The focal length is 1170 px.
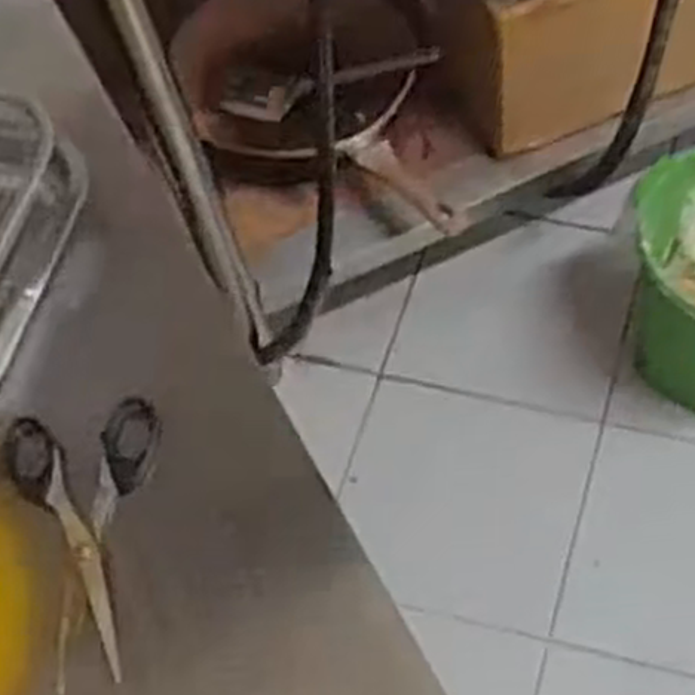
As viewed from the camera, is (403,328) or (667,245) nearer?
(667,245)

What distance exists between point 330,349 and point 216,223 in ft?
0.961

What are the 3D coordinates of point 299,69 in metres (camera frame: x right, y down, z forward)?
(-0.060, -0.356, 1.559)

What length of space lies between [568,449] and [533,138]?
37.4 cm

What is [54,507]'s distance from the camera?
60.5 centimetres

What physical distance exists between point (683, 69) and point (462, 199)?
1.152 feet

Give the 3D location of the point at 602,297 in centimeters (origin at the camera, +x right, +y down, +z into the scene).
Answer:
(32.6, -6.4, 149.1)

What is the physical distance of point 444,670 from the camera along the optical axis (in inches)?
53.64

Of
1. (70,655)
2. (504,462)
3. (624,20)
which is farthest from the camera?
(504,462)

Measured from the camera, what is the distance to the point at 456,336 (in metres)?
1.610

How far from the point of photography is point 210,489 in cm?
60.4

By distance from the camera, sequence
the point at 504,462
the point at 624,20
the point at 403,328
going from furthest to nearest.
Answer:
the point at 403,328 → the point at 504,462 → the point at 624,20

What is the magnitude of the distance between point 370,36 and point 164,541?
103.9 centimetres

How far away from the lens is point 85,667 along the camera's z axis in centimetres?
56.2

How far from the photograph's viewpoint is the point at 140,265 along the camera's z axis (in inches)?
27.89

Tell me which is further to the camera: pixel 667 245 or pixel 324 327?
pixel 324 327

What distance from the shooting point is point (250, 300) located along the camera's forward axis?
141.8cm

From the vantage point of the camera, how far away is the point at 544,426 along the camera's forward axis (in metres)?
1.441

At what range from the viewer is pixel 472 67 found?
1431 millimetres

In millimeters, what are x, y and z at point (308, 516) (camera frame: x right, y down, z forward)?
(-20, 85, 591)

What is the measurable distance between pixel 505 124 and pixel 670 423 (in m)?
0.426

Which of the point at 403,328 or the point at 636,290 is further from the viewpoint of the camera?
the point at 403,328

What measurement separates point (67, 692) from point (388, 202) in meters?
0.957
